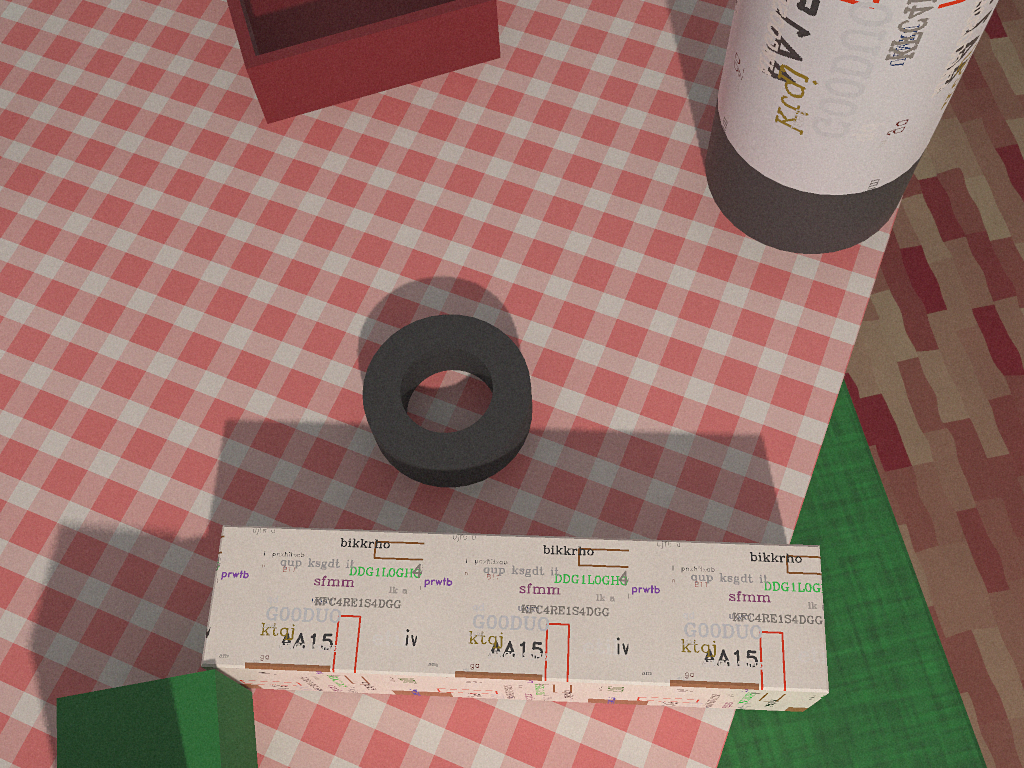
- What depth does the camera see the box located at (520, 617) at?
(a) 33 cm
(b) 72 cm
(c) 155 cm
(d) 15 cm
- a
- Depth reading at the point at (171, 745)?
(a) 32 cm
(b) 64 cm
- a
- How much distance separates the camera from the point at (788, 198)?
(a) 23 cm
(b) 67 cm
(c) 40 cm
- c
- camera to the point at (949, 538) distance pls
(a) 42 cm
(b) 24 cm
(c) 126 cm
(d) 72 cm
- c
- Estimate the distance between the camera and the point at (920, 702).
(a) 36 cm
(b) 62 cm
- a
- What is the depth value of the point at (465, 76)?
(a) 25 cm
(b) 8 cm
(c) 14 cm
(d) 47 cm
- d
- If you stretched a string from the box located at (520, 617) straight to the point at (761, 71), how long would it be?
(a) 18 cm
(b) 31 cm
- a
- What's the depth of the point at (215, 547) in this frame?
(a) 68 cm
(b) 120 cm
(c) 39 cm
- c
